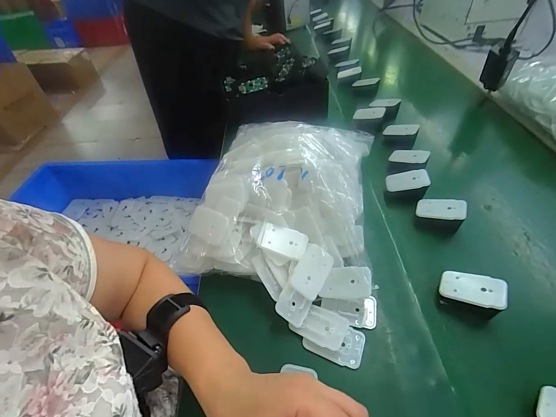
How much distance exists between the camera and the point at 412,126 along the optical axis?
574 mm

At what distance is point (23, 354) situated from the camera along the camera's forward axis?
6.38 inches

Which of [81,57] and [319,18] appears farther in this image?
[81,57]

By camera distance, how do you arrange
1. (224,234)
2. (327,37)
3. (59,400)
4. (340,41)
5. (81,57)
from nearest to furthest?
(59,400), (224,234), (340,41), (327,37), (81,57)

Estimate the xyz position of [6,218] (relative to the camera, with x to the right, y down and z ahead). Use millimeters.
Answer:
(-178, 6, 187)

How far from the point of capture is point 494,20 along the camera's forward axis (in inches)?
31.60

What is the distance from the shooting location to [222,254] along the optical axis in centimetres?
39.4

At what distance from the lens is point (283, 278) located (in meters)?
0.382

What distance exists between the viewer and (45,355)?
0.173 m

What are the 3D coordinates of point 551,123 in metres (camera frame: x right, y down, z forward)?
(0.518, -0.162, 0.541)

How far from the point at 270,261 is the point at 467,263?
28.6 centimetres

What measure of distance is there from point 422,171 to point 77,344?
1.654 ft

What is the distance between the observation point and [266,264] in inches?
15.31

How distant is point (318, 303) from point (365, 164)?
1.023ft

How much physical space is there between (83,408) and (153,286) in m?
0.151

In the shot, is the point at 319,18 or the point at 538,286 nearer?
the point at 538,286

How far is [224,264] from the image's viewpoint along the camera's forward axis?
1.292ft

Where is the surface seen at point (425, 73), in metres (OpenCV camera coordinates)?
(0.594, -0.542, 1.148)

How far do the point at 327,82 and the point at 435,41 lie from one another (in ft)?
1.846

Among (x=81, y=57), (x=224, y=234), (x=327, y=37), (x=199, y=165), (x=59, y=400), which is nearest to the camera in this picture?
(x=59, y=400)

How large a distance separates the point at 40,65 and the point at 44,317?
2684 millimetres

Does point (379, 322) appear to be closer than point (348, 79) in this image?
Yes

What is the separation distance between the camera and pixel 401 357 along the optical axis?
1.071 ft
